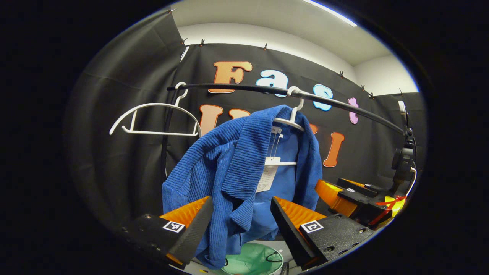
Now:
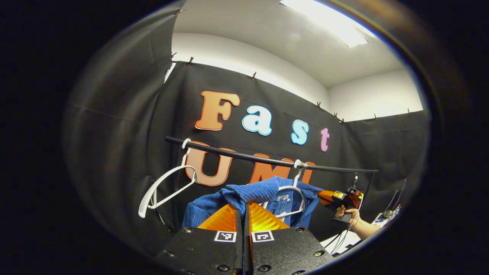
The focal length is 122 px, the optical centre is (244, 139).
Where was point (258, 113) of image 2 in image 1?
[272, 76]
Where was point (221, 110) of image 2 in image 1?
[233, 75]
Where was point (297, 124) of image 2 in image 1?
[318, 88]
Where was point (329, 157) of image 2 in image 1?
[360, 130]
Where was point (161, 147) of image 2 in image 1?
[177, 115]
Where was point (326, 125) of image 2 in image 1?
[353, 94]
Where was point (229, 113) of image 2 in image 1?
[241, 77]
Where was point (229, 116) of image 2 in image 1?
[242, 79]
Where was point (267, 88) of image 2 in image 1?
[281, 56]
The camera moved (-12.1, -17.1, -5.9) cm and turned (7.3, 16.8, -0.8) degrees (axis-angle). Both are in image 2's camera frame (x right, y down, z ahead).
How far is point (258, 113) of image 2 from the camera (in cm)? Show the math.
Match in image 1: (272, 76)
Lens distortion: too large to triangulate
Depth ≈ 84.9 cm
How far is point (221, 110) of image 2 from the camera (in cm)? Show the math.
Match in image 1: (233, 75)
Lens distortion: too large to triangulate
Depth ≈ 76.8 cm
